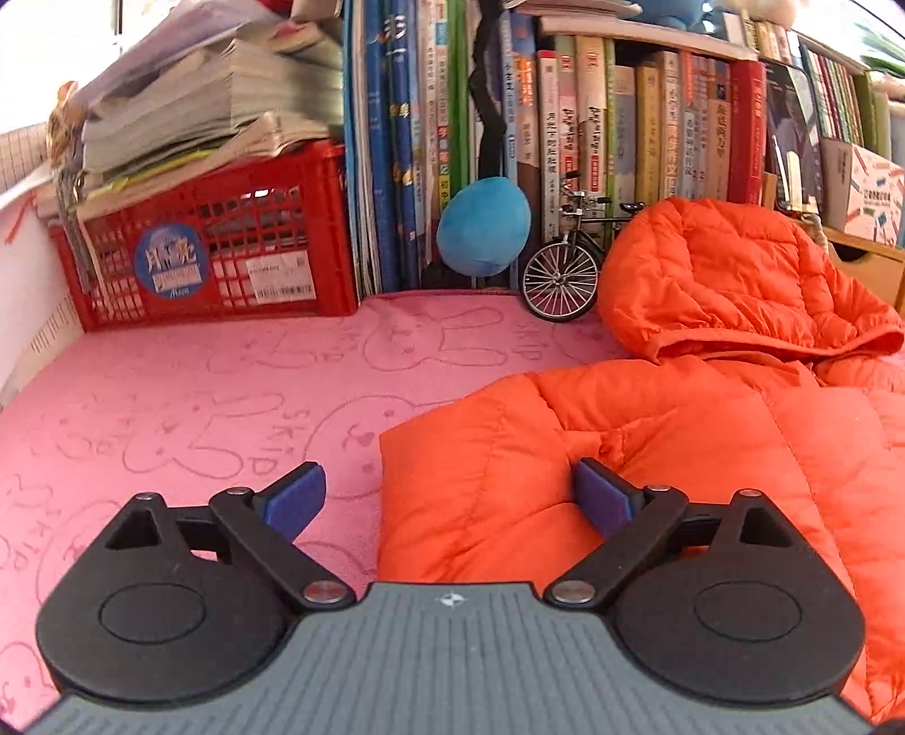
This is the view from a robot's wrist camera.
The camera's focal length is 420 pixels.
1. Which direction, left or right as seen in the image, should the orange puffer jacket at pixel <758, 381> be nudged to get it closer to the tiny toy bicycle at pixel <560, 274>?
left
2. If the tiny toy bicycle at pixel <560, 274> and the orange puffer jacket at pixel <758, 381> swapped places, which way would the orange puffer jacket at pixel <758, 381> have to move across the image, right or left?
left
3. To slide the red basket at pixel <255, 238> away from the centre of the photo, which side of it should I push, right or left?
right
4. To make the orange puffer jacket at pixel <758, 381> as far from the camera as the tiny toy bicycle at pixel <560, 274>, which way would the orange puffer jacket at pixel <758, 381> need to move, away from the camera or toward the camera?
away from the camera
